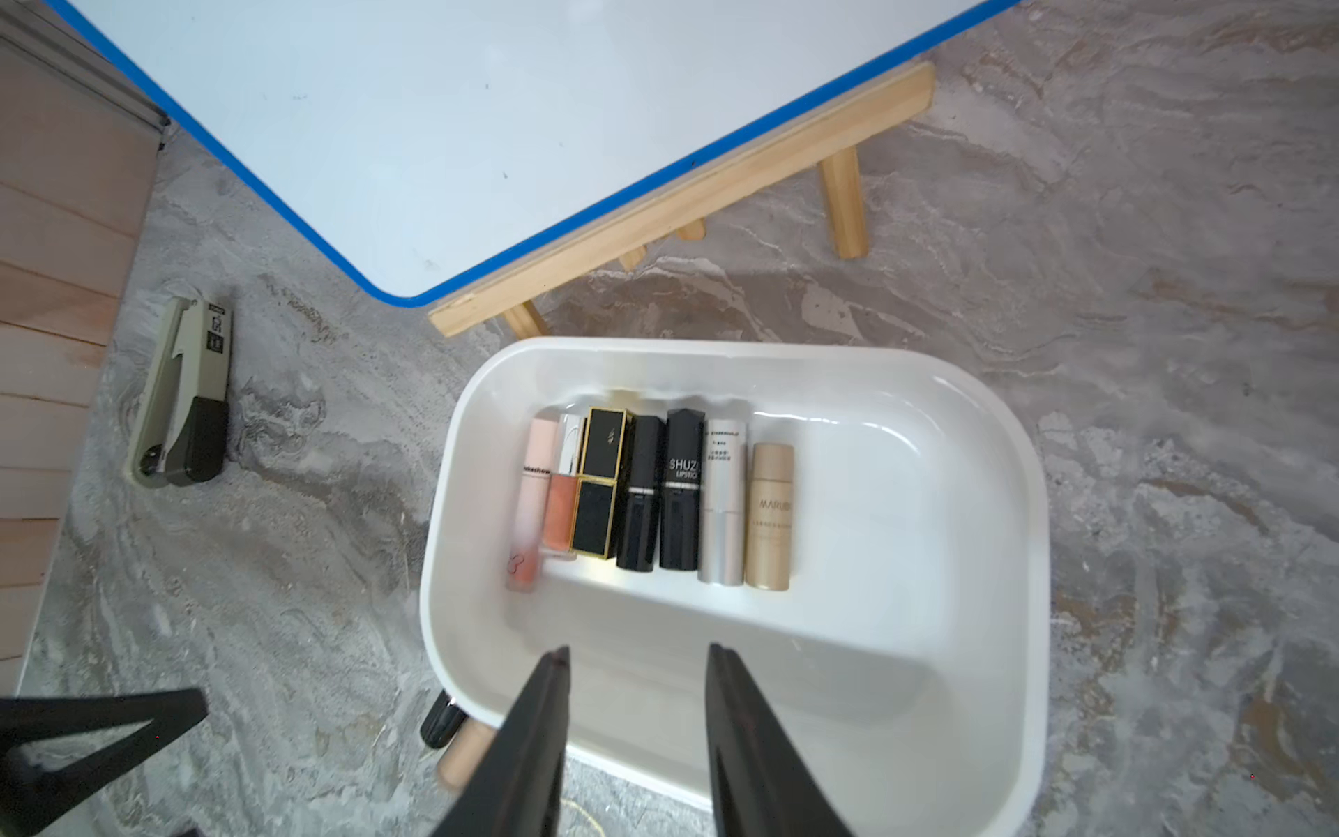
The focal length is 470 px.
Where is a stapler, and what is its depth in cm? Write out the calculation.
Position in the image: (178, 437)
Edge pixels: (170, 483), (205, 303)
Span in pixels = sqrt((205 - 170)^2 + (483 - 303)^2) = 183 px
Real span ≈ 14.4 cm
Distance = focal length * real span / span in pixels = 470 * 14.4 / 183 = 37.0 cm
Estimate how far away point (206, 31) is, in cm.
15.3
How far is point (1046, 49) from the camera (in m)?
0.234
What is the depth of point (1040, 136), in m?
0.230
